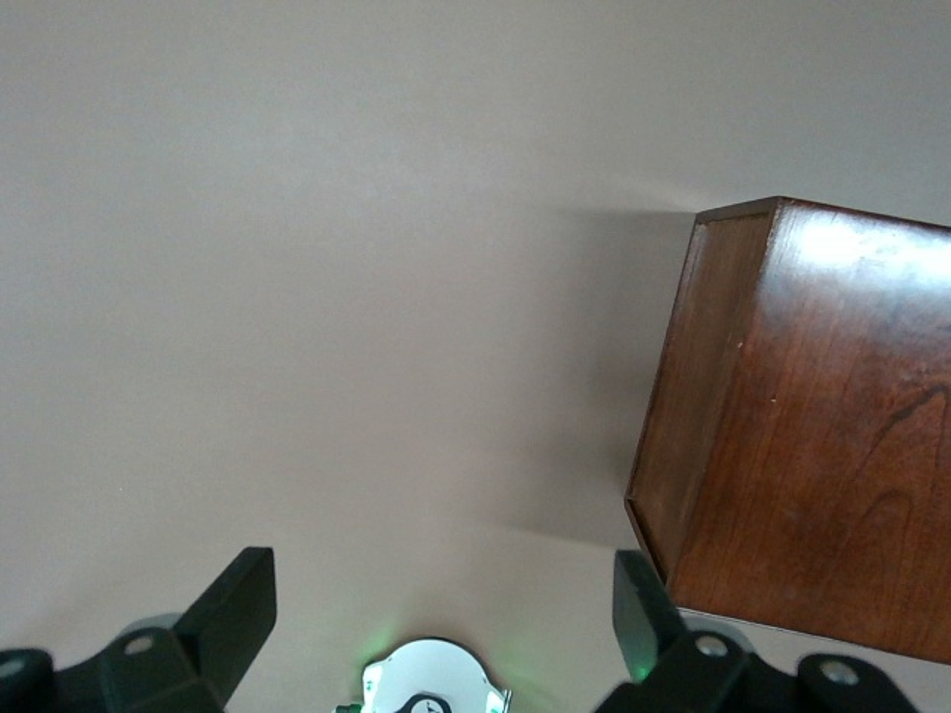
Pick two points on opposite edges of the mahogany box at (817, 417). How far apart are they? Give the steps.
Real span ≈ 34.2 cm
Opposite edges: (779, 626), (855, 211)
Span in the image = sqrt((855 - 779)^2 + (626 - 211)^2) = 422 px
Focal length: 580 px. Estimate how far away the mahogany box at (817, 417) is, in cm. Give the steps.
Depth = focal length * real span / span in the image = 580 * 34.2 / 422 = 47.0 cm
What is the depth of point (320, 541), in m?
0.741
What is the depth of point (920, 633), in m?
0.477
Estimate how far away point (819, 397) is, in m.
0.447
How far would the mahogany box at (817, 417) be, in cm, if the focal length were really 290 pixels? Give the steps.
Depth = focal length * real span / span in the image = 290 * 34.2 / 422 = 23.5 cm
